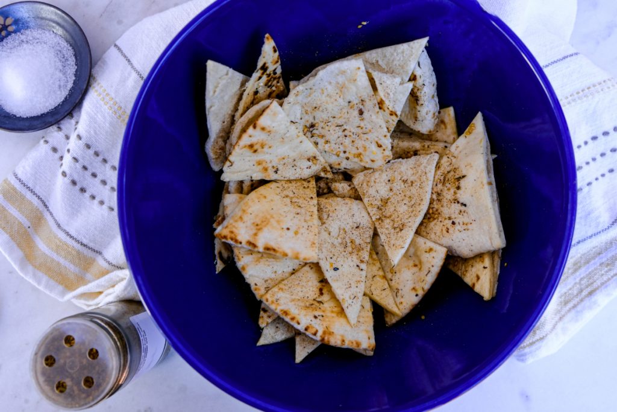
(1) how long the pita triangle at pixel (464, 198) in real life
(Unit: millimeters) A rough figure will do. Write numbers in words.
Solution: Eighty-one millimetres.
